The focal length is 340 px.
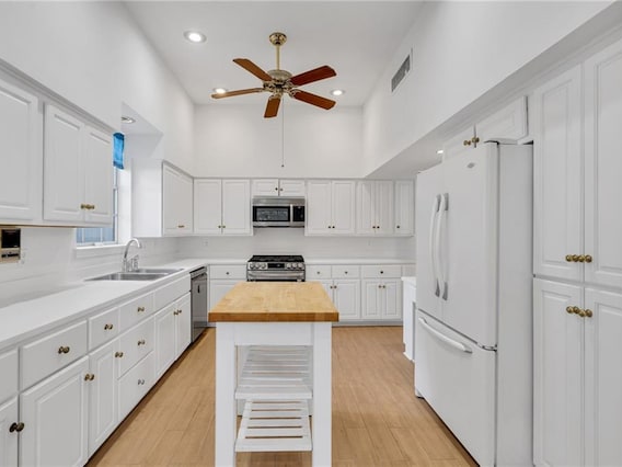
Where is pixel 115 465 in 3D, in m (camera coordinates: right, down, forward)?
(-1.10, 1.30, 1.84)

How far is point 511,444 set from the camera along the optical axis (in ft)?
5.80

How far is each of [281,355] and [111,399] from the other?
3.50 ft

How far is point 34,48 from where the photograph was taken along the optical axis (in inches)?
68.2

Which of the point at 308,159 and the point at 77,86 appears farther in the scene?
the point at 308,159

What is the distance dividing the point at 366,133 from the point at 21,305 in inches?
168

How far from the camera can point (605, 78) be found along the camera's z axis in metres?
1.39

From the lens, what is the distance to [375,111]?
14.2ft

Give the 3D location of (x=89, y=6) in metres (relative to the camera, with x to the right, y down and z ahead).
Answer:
(-1.51, -1.55, 2.24)

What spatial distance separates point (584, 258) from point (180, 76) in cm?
418

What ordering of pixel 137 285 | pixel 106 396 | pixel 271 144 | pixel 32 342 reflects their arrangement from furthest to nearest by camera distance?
pixel 271 144
pixel 137 285
pixel 106 396
pixel 32 342

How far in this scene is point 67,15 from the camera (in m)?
2.01

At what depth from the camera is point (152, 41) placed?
3201 mm

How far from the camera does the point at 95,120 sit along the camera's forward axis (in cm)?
230

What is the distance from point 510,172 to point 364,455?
1.77 m

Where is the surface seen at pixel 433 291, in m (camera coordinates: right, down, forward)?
(0.84, 0.40, 2.37)

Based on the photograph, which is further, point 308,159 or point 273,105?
point 308,159

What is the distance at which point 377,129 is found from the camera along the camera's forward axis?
423 centimetres

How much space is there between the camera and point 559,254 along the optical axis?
1.61 m

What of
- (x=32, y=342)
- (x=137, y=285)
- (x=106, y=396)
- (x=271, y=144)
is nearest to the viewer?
(x=32, y=342)

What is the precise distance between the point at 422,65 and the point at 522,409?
98.0 inches

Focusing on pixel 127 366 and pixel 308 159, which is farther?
pixel 308 159

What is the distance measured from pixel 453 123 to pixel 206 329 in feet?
12.4
